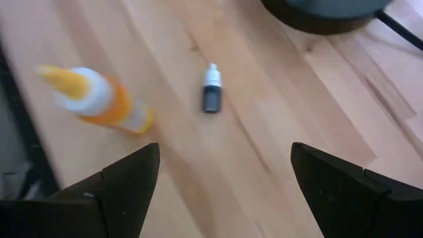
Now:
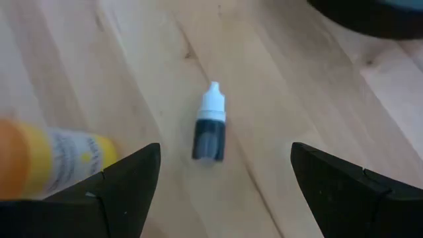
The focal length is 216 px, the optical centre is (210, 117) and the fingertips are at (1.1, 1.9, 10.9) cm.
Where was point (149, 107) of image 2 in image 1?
[170, 81]
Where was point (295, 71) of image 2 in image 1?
[263, 56]
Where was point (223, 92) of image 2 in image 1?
[219, 70]
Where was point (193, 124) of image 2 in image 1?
[200, 91]
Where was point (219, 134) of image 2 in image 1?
[217, 93]
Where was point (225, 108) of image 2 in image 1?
[221, 79]
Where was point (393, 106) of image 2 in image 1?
[328, 79]
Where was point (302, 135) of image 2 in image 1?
[271, 97]
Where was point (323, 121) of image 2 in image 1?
[283, 87]
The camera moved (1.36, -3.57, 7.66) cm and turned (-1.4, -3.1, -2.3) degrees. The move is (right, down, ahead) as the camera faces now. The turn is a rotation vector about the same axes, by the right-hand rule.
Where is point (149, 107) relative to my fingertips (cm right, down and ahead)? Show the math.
In image 1: (170, 81)
Lens distortion: small
Without the rotation = (170, 81) rotated by (1.4, 3.1, 2.3) degrees = (183, 75)
Disparity in x = 183 - 149 = 34 px
Pixels from centre = 183 - 210 = -27 px
Depth = (focal length * move right - pixels from centre * move ahead) / disparity = (216 * 1.36 - (-27) * 7.66) / 34 = (293.76 - (-206.82)) / 34 = 500.58 / 34 = 14.7 cm
Right of the camera = (x - centre x) * depth / focal length = (149 - 210) * 14.7 / 216 = -4.2 cm
Down from the camera = (y - centre y) * depth / focal length = (107 - 117) * 14.7 / 216 = -0.7 cm
From the fingertips = (right, down, depth) - fingertips = (-4.2, -0.7, 14.7) - (1.1, 1.9, 10.9) = (-5.3, -2.6, 3.8) cm
Would the fingertips close on that exact spot? no
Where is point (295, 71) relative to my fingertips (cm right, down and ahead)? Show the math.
In image 1: (263, 56)
Lens distortion: small
Without the rotation = (263, 56) rotated by (1.4, 3.1, 2.3) degrees = (279, 52)
Disparity in y = 52 - 71 = -19 px
Pixels from centre = 52 - 117 = -65 px
Depth = (focal length * move down - pixels from centre * move ahead) / disparity = (216 * (-3.57) - (-65) * 7.66) / (-19) = (-771.12 - (-497.9)) / (-19) = -273.22 / (-19) = 14.4 cm
Right of the camera = (x - centre x) * depth / focal length = (295 - 210) * 14.4 / 216 = 5.7 cm
Down from the camera = (y - centre y) * depth / focal length = (71 - 117) * 14.4 / 216 = -3.1 cm
From the fingertips = (right, down, depth) - fingertips = (5.7, -3.1, 14.4) - (1.1, 1.9, 10.9) = (4.6, -5.0, 3.5) cm
Would the fingertips close on that exact spot? no
